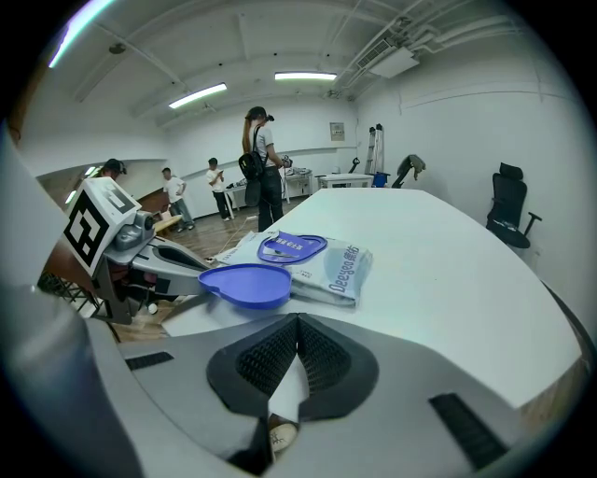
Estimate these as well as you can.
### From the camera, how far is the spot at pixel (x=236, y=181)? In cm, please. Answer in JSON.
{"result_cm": 368.3}

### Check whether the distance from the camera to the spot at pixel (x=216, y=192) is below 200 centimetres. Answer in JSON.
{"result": false}

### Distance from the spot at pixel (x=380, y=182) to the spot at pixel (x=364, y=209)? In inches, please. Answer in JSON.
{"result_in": 88.5}

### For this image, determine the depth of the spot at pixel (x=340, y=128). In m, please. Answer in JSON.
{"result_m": 3.364}

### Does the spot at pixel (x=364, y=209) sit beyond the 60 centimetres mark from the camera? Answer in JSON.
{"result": false}

